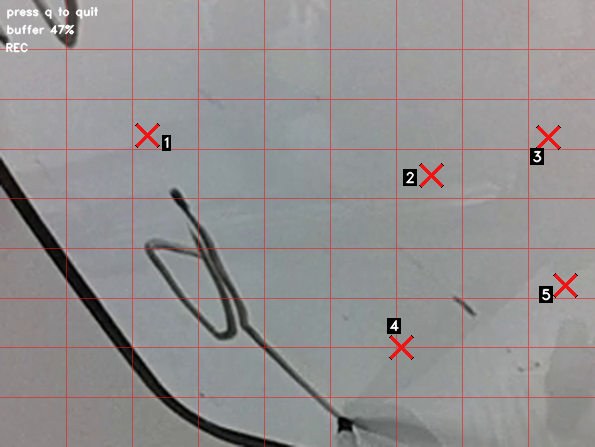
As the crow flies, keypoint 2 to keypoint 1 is 47 mm.
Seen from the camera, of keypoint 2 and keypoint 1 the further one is keypoint 1.
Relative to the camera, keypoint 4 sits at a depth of 111 mm.
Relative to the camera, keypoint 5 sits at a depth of 85 mm.
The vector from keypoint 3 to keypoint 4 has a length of 50 mm.
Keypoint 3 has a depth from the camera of 72 mm.
